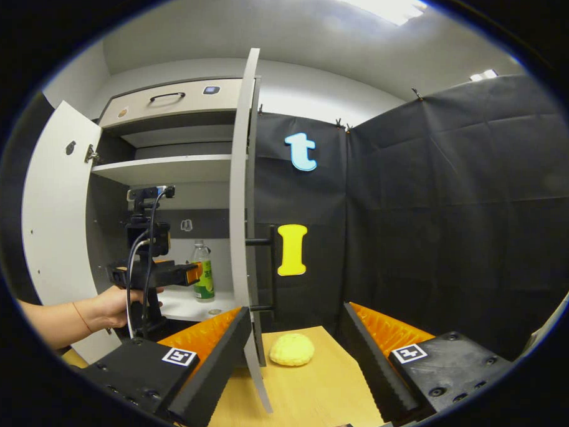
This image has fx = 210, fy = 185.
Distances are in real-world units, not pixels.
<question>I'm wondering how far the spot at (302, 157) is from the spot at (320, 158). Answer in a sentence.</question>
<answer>I get 14.1 cm.</answer>
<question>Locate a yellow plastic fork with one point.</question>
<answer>I don't see a yellow plastic fork.</answer>
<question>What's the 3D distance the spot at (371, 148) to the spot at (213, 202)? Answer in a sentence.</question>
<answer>I'd say 98.2 cm.</answer>
